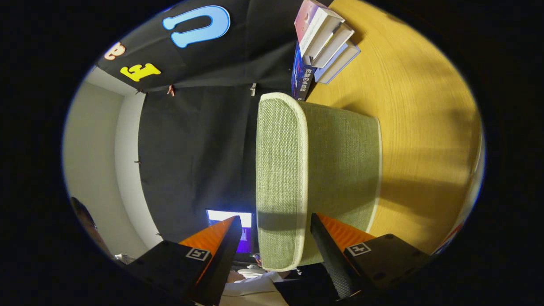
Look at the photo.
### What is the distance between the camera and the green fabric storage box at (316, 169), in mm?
154

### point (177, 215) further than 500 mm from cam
yep

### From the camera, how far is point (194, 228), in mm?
1078

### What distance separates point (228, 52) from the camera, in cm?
67.2

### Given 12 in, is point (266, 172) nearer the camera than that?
yep

